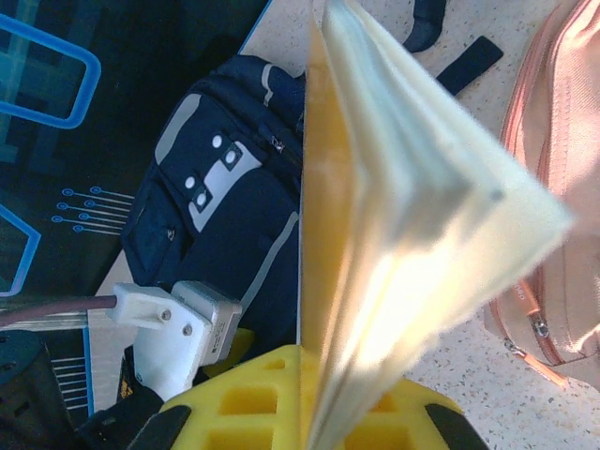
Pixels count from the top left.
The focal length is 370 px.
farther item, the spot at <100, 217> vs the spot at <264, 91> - The spot at <100, 217>
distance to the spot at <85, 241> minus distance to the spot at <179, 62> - 21.2 cm
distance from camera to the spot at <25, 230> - 65.9 cm
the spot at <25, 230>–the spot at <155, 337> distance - 60.1 cm
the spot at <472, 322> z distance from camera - 24.5 cm
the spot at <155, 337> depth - 22.5 cm
